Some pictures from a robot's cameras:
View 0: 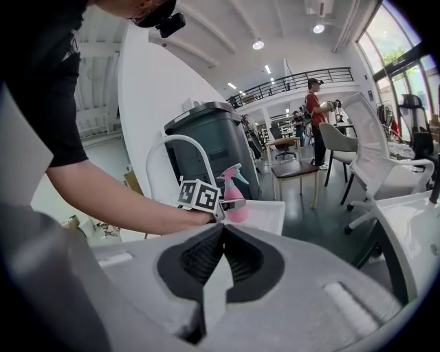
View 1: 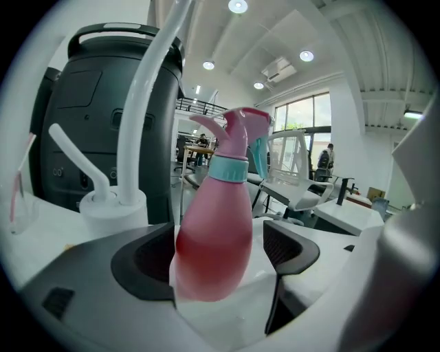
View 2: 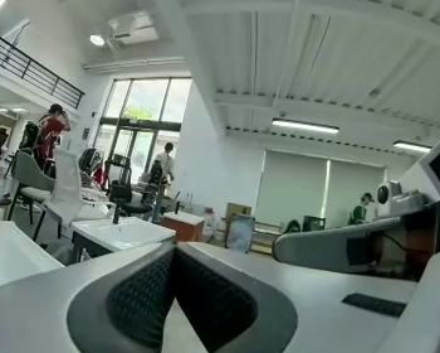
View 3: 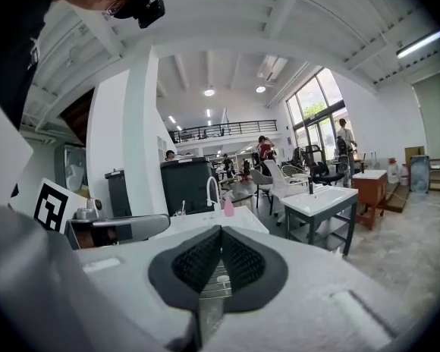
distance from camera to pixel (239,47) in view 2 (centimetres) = 211
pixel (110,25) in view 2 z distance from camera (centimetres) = 442
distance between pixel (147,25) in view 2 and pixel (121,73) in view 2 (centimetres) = 233
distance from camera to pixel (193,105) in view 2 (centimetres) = 550
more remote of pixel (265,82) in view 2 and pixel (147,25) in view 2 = pixel (147,25) in view 2
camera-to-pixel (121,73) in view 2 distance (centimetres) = 595
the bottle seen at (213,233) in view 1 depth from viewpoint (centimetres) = 8
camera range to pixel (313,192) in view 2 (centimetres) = 515
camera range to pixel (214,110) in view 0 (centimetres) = 59
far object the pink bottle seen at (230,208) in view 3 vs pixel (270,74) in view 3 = pixel (270,74) in view 3
